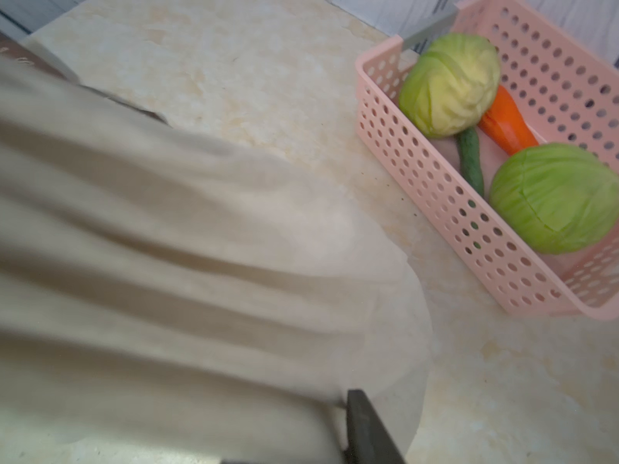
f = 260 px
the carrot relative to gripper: Right 21 cm; up 7 cm; forward 26 cm.
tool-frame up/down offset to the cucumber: Up 6 cm.
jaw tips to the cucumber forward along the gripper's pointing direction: 25 cm.
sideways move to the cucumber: Right 17 cm.
